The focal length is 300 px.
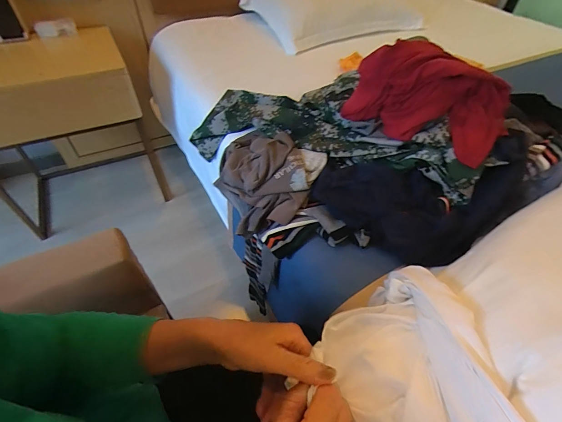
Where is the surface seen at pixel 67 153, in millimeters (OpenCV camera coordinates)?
(-1033, -281, 1446)

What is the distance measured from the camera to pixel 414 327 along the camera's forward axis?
304 millimetres

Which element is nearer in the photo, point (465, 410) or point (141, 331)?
point (465, 410)

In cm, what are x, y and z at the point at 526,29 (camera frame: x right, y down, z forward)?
(121.3, -89.5, 147.2)

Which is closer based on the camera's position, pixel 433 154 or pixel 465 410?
pixel 465 410

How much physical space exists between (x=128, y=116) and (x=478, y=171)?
1.031m

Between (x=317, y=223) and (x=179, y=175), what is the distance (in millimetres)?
1303

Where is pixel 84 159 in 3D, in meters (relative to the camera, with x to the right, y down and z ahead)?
(-0.992, -0.259, 1.508)

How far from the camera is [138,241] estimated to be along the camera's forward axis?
4.239 ft

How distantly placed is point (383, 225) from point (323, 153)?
0.204 meters

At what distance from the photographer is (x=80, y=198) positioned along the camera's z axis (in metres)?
1.361

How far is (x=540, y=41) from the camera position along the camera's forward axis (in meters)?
1.487

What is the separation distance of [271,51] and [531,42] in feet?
4.482

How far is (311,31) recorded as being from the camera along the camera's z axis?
1168mm

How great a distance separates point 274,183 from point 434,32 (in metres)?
1.293

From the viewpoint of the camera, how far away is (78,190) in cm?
137.9

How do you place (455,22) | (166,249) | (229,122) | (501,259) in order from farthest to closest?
(455,22) > (166,249) > (229,122) > (501,259)

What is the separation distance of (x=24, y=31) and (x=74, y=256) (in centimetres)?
105.4

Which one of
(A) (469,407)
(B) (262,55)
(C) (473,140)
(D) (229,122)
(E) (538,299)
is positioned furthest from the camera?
(B) (262,55)

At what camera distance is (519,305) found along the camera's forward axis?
0.919 feet

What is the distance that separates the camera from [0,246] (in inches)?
46.21

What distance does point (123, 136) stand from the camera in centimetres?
148.1
